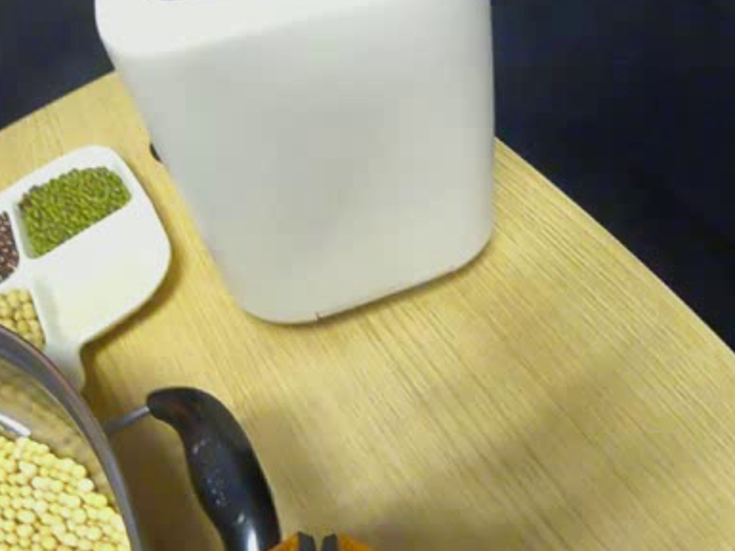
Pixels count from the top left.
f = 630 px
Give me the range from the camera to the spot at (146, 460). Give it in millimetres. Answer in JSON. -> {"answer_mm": 228}
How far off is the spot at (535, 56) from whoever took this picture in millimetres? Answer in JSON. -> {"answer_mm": 674}
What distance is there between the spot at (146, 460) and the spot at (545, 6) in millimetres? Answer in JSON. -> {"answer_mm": 643}
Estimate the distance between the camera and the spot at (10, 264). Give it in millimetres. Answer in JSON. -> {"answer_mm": 306}
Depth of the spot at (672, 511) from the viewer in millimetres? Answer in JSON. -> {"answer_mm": 181}
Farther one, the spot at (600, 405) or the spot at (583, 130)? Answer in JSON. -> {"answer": "spot at (583, 130)"}
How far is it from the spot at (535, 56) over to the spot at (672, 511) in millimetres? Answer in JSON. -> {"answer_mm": 635}
